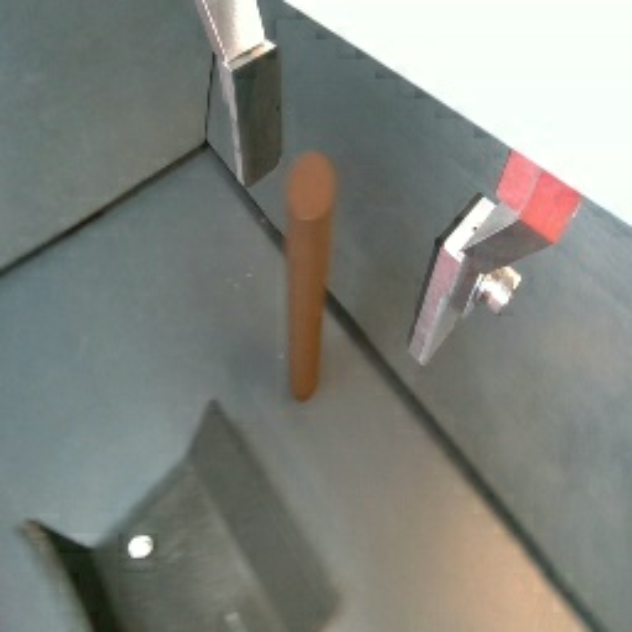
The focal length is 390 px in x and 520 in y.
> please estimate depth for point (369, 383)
305 millimetres.
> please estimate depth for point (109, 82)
353 millimetres.
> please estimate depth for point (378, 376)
308 millimetres.
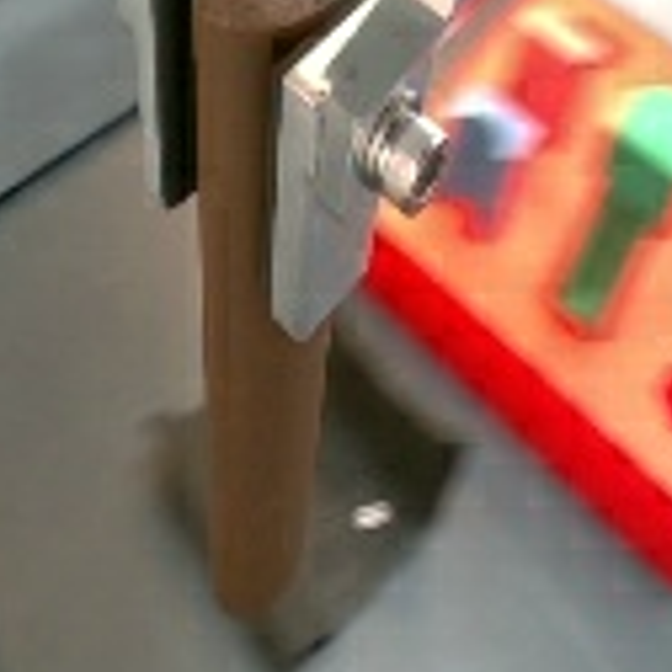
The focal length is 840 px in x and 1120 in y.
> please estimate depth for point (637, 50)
556 millimetres.
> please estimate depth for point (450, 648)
431 millimetres.
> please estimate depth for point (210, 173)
138 millimetres.
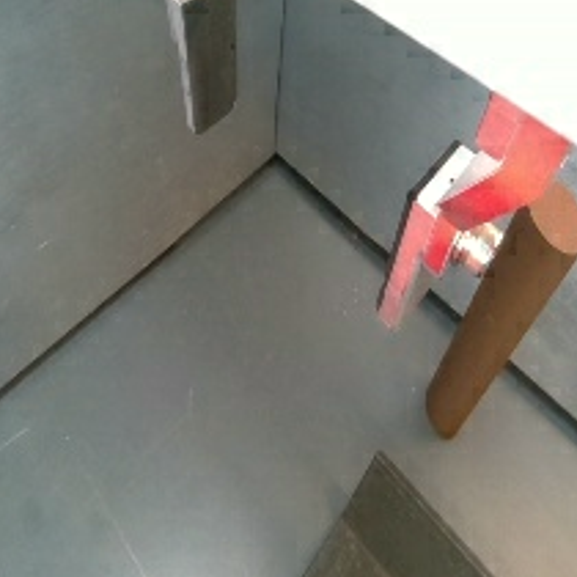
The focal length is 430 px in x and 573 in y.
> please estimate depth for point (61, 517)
261 millimetres.
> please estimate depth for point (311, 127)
392 millimetres.
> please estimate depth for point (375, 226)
362 millimetres.
